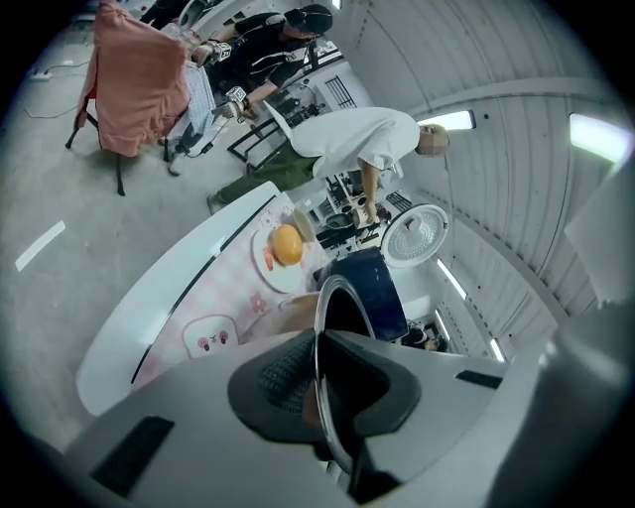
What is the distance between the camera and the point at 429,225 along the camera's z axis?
1.454 ft

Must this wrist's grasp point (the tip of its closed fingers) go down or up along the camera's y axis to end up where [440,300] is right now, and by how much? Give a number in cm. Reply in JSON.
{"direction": "down", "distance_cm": 128.3}

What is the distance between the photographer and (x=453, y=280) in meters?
2.563

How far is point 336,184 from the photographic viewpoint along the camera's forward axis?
338.1cm

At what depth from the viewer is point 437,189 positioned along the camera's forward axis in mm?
2605

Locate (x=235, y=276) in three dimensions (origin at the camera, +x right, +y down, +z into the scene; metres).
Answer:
(-0.127, 0.031, 0.219)

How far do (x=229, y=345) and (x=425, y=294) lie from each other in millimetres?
5135

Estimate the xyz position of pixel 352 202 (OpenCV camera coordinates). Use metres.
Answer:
(0.836, -1.254, 3.317)

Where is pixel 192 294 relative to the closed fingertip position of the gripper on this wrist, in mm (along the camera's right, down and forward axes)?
(-158, -8, 39)

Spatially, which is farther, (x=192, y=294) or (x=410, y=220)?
(x=410, y=220)

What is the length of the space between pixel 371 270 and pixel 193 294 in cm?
33.5

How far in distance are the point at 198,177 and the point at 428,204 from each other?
1.611m

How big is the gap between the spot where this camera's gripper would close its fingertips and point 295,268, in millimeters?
271

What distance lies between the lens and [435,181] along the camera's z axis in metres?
2.524

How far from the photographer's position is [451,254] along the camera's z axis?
2.844 metres

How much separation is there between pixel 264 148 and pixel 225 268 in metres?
3.167

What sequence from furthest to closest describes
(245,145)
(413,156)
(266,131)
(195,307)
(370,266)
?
(413,156) > (266,131) > (245,145) > (370,266) > (195,307)

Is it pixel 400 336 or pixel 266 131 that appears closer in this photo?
pixel 400 336

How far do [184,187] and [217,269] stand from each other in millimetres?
1254

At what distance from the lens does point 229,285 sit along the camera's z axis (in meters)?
0.202

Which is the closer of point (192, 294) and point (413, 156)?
point (192, 294)

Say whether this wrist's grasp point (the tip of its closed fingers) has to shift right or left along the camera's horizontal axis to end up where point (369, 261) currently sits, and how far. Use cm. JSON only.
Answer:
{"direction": "right", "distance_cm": 12.1}

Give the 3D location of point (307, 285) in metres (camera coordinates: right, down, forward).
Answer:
(-0.027, 0.079, 0.410)

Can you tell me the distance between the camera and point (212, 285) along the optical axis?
178mm

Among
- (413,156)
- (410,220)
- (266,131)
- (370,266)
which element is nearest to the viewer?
(370,266)

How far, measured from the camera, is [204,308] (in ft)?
0.513

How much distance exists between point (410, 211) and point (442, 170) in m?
3.107
